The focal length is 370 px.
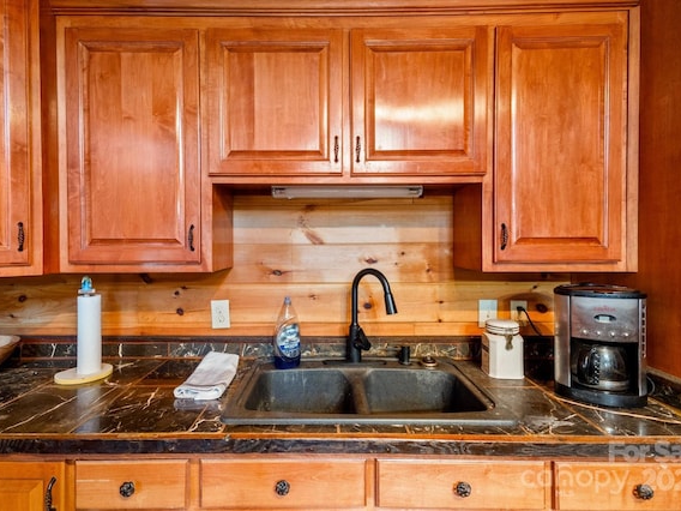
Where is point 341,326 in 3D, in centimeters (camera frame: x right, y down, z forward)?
(0, 32, 163)

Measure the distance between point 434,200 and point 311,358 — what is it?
87cm

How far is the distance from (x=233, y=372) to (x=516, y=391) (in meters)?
1.00

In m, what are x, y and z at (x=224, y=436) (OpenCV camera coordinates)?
(-0.30, 0.47, 0.97)

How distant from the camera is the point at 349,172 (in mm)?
1301

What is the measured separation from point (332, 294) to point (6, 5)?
1.49 meters

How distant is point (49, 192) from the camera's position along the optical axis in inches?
51.6

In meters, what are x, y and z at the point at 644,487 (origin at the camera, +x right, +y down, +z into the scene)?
(0.79, 0.60, 0.93)

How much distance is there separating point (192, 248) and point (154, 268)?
6.1 inches

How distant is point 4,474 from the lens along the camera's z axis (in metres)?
1.00

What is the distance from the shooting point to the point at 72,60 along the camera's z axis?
130cm

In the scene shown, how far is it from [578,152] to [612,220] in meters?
0.26

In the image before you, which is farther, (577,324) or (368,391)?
(368,391)

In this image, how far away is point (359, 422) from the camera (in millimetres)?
1020

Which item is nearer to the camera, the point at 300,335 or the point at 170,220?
the point at 170,220

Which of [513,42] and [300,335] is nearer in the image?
[513,42]

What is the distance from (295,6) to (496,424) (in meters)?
1.47

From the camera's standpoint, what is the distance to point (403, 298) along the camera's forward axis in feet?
5.31

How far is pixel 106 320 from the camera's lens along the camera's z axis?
1.63 metres

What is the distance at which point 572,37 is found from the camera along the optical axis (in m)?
1.25

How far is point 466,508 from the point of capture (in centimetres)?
96
